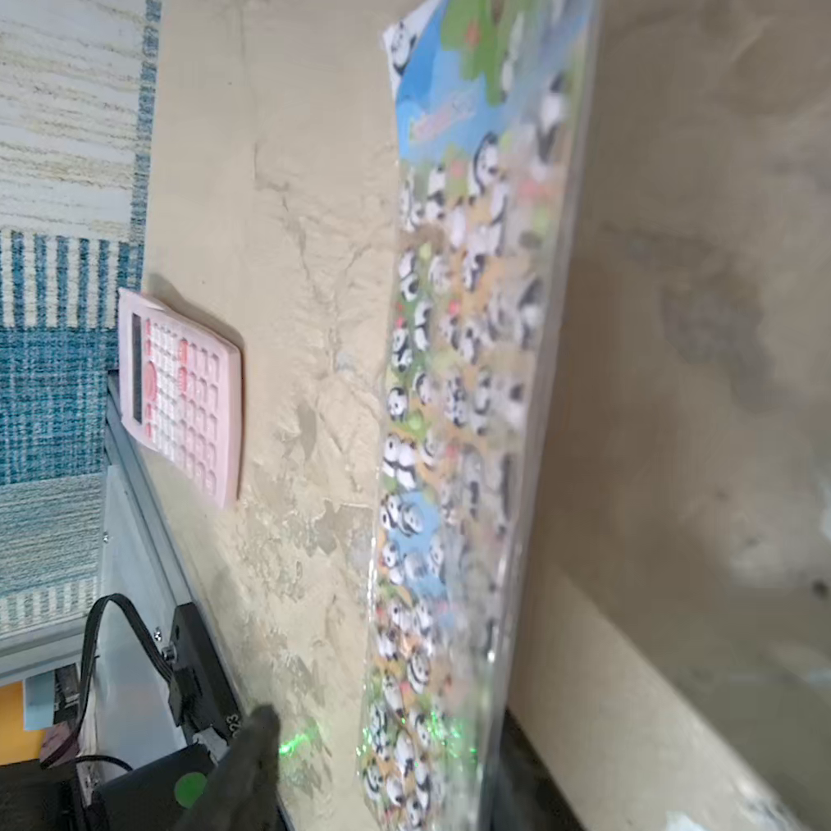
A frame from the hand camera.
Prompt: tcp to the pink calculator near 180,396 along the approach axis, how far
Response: Approx. 0.190 m

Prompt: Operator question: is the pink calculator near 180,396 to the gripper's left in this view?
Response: Yes

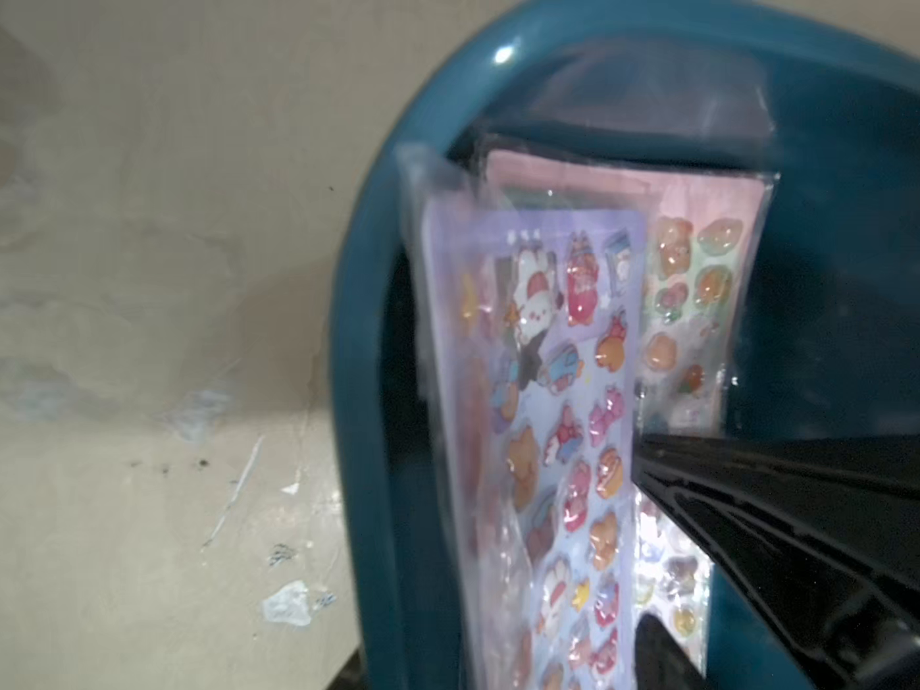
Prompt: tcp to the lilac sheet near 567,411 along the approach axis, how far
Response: Approx. 0.036 m

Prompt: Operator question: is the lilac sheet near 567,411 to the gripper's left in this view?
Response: No

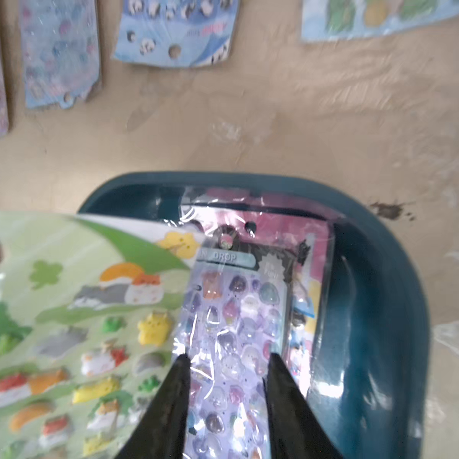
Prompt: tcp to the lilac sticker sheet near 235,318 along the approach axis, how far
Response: Approx. 0.064 m

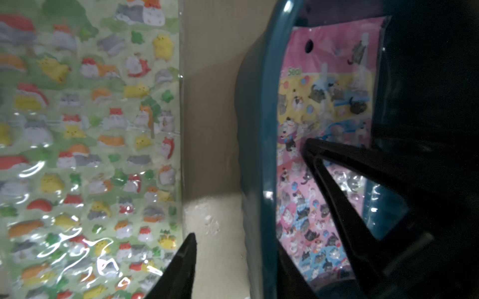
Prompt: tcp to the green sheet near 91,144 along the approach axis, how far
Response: Approx. 0.024 m

